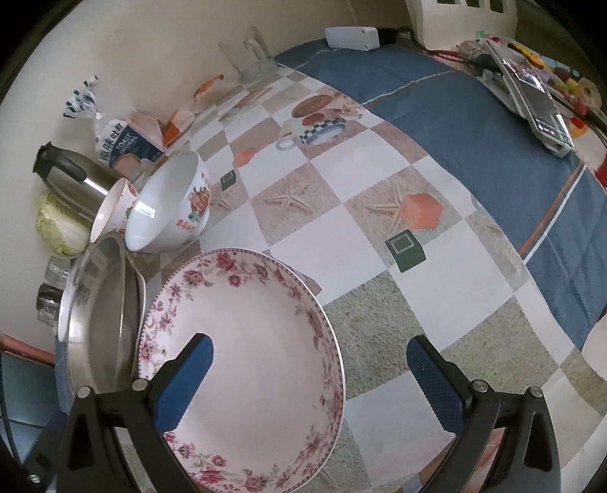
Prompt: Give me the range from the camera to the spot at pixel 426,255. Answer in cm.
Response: 13.5cm

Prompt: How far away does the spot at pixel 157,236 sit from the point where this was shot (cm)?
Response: 15.8cm

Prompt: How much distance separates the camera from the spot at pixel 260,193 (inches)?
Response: 8.2in

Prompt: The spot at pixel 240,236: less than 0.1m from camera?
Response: No

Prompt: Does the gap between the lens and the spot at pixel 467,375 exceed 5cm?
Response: Yes

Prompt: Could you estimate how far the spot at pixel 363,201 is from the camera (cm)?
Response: 16.5cm

